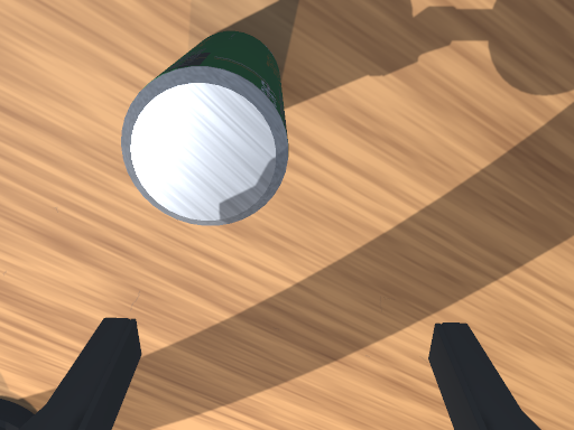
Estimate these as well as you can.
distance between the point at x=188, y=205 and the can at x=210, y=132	2.6 centimetres
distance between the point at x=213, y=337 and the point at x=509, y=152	24.0 centimetres
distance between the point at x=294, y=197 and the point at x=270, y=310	9.1 centimetres
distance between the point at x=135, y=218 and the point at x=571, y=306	31.8 centimetres
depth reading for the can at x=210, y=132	14.2 centimetres
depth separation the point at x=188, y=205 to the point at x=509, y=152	13.8 centimetres
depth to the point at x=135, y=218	30.2 centimetres
